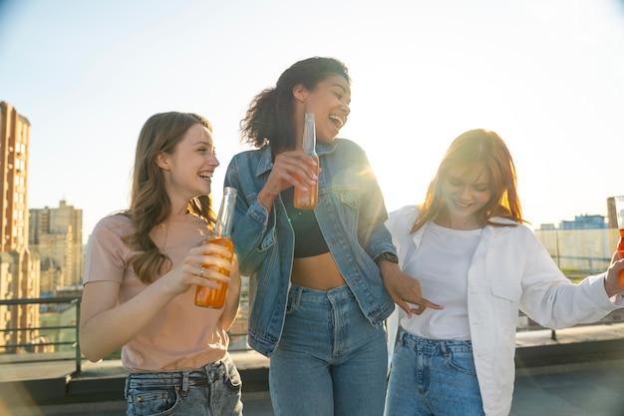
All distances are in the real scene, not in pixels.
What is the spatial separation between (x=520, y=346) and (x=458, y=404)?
425cm

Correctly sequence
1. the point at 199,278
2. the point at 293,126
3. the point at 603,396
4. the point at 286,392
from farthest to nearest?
the point at 603,396 > the point at 293,126 > the point at 286,392 > the point at 199,278

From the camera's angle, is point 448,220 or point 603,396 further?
point 603,396

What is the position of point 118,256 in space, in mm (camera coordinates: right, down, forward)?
(-627, 158, 1448)

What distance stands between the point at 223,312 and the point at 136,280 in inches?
15.1

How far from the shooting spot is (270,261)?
1806 mm

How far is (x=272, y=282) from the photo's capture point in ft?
5.80

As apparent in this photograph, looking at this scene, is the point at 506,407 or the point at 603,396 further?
the point at 603,396

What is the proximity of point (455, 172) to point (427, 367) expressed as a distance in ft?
2.73

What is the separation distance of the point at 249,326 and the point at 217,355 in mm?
237

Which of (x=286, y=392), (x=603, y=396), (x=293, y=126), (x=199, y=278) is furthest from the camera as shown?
(x=603, y=396)

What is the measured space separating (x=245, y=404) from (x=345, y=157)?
139 inches

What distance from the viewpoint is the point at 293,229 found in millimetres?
1848

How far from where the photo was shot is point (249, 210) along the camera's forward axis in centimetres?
172

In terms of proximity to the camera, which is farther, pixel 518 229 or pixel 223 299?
pixel 518 229

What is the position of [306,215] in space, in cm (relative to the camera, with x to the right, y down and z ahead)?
(-2, 3, 189)

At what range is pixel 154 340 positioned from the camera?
4.93 ft

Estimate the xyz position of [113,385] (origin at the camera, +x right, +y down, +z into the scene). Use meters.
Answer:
(-2.02, 1.80, 4.54)

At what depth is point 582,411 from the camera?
433cm

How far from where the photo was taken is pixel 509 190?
2.02 metres

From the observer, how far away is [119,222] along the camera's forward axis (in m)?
1.55

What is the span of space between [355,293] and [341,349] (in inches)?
8.7

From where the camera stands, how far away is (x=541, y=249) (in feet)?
6.38
